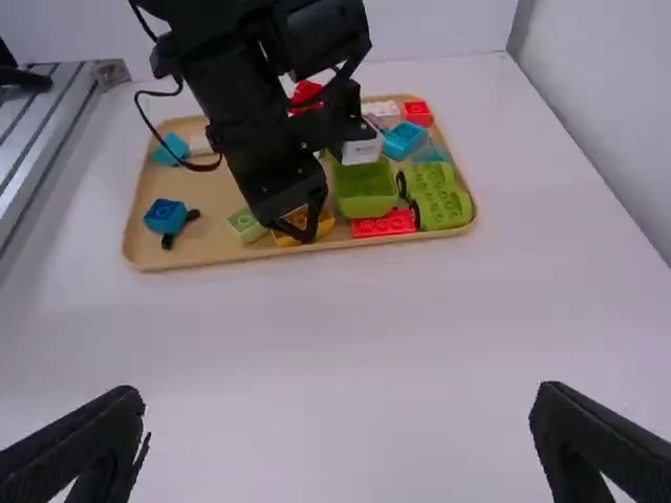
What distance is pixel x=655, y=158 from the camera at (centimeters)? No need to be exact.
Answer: 44 centimeters
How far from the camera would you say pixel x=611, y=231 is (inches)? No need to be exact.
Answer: 17 inches
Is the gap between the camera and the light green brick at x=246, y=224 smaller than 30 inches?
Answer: Yes
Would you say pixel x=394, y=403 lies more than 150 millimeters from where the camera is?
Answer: Yes
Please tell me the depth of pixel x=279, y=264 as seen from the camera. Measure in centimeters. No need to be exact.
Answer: 42 centimeters
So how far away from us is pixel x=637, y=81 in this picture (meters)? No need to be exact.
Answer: 0.45 meters
